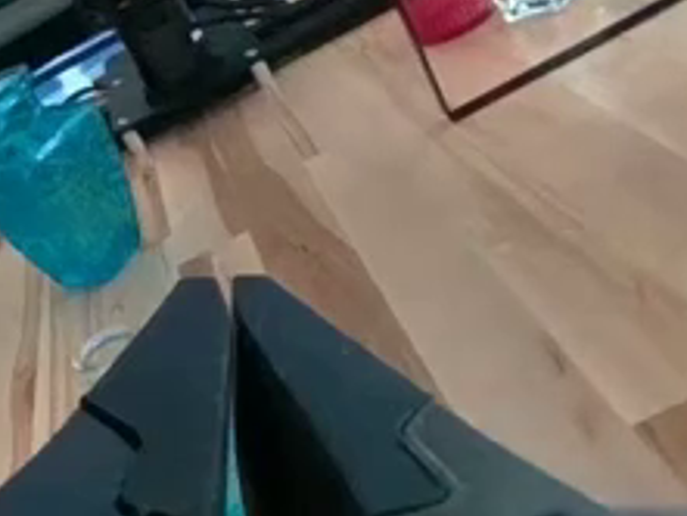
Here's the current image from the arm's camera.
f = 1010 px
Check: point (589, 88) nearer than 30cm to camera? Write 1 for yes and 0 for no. 0
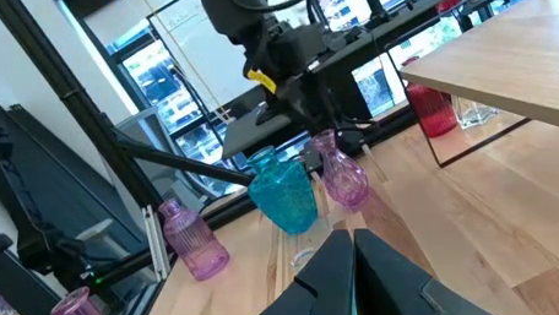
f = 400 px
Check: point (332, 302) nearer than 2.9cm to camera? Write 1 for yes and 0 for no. 0
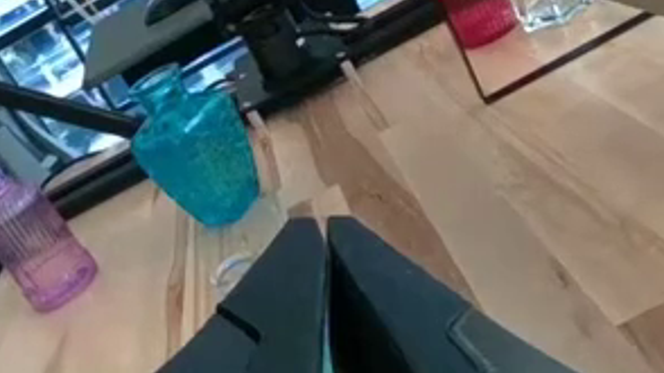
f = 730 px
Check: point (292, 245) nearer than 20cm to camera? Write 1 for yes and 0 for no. 1
